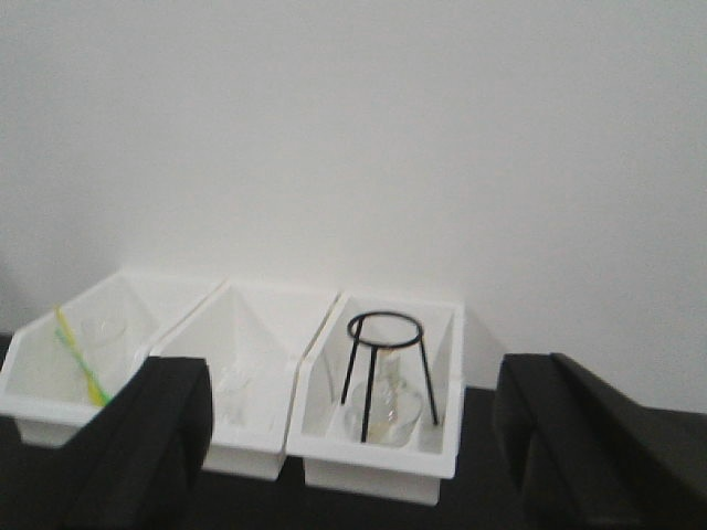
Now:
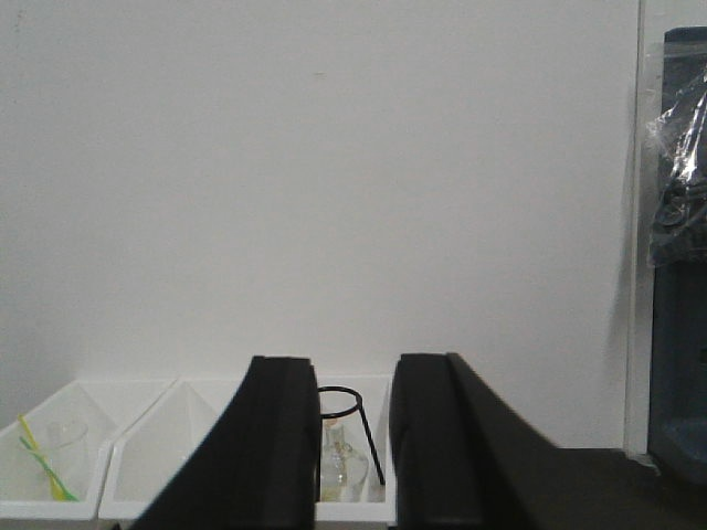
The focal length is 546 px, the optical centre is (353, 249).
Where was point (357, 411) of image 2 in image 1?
[417, 343]
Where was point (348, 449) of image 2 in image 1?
[402, 384]
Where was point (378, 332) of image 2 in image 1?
[448, 258]
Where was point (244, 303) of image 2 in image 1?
[300, 209]
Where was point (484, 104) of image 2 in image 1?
out of view
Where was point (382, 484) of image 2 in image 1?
[436, 424]
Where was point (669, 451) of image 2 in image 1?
out of view
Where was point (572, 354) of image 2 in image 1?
[679, 307]
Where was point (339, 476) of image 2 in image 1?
[390, 413]
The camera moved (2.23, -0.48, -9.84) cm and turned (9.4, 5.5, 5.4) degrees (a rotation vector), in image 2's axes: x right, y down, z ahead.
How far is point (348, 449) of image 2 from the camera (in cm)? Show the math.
Match in image 1: (402, 384)
Lens distortion: small
Without the rotation = (402, 384) rotated by (-9.4, -5.5, -5.4) degrees = (368, 480)
Parallax in y = 480 - 449 = 31 px
Pixels from centre = 480 - 249 = 231 px
Depth = (focal length × move down - pixels from centre × move ahead) / parallax = (546 × (-0.48) - 231 × (-9.84)) / 31 = (-262.08 - (-2273.04)) / 31 = 2010.96 / 31 = 64.9 cm
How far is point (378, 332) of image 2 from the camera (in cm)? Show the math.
Match in image 1: (448, 258)
Lens distortion: small
Without the rotation = (448, 258) rotated by (-9.4, -5.5, -5.4) degrees = (400, 341)
Parallax in x = 400 - 378 = 22 px
Pixels from centre = 400 - 353 = 47 px
Depth = (focal length × move right - pixels from centre × move ahead) / parallax = (546 × 2.23 - 47 × (-9.84)) / 22 = (1217.58 - (-462.48)) / 22 = 1680.06 / 22 = 76.4 cm
